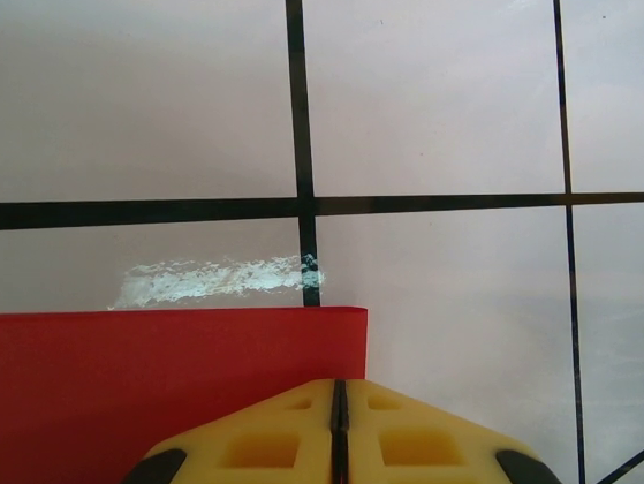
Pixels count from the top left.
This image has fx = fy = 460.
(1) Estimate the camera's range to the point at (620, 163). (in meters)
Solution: 0.167 meters
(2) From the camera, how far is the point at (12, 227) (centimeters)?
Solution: 6.8 centimeters
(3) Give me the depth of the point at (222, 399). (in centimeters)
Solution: 8.2 centimeters
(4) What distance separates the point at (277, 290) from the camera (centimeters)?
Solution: 9.1 centimeters
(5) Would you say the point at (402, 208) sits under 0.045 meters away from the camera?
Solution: No
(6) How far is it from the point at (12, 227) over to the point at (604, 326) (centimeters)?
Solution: 17.5 centimeters
